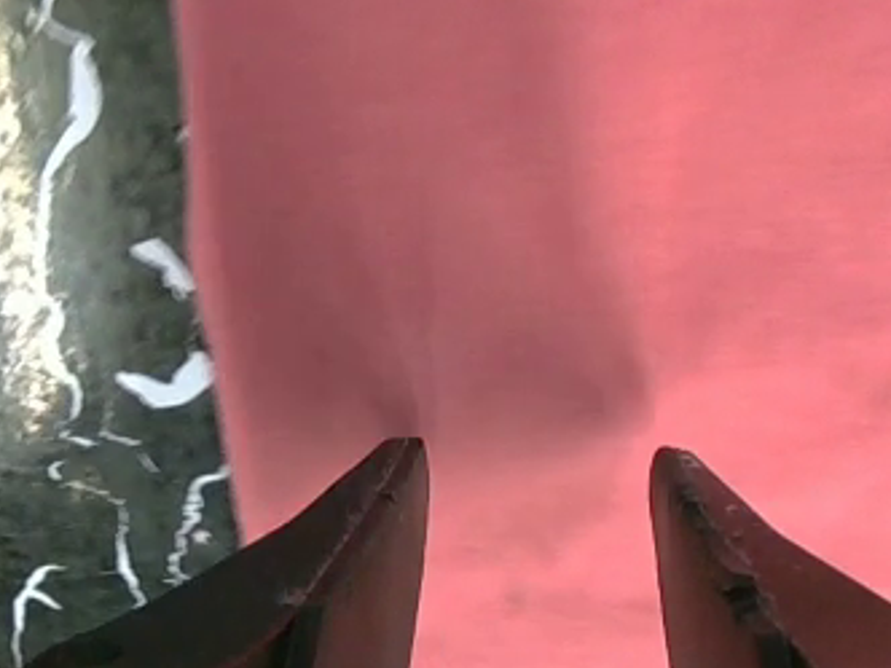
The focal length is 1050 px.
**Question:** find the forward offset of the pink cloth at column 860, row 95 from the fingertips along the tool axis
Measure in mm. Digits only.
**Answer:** 43

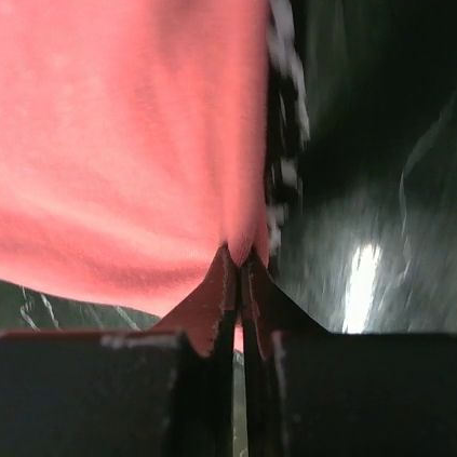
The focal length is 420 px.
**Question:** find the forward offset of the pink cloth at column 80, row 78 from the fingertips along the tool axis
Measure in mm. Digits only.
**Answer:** 31

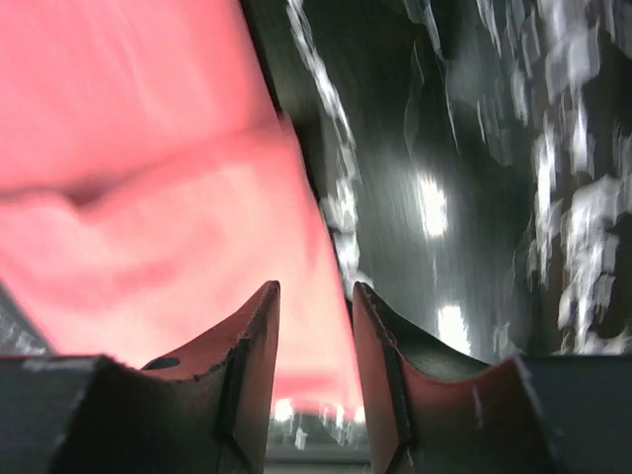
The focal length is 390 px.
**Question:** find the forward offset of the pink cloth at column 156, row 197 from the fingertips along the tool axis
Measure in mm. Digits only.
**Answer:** 90

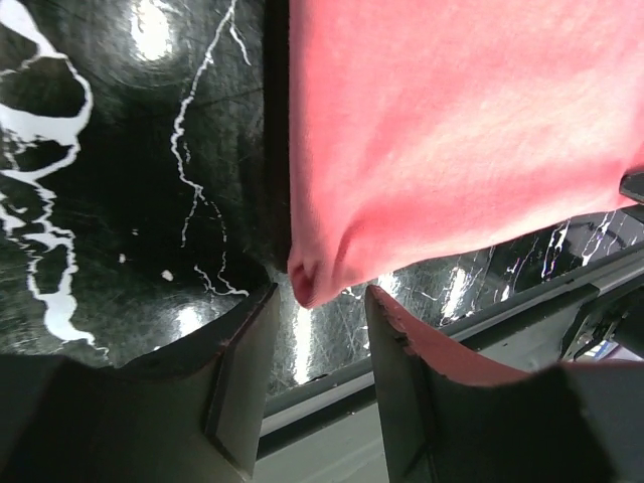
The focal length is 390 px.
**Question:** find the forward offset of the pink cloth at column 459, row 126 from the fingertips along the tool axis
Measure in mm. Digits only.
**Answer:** 51

